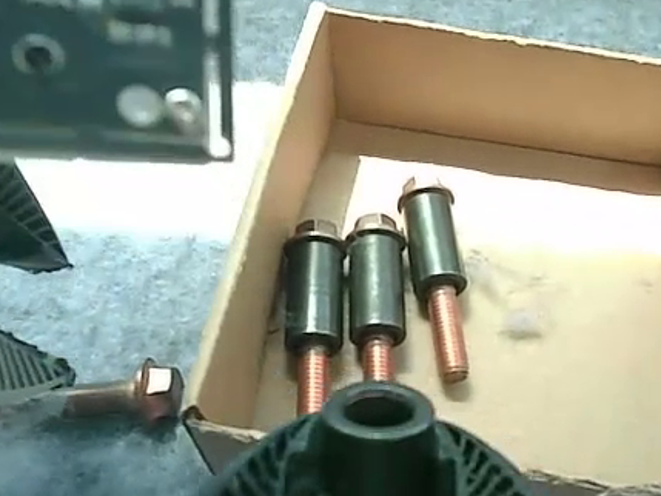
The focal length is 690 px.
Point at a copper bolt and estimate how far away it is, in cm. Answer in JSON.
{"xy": [442, 302], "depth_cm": 22.3}
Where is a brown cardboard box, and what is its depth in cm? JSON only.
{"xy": [650, 396], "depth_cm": 22.5}
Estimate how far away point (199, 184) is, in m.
0.26
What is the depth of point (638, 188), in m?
0.27
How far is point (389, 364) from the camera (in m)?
0.21
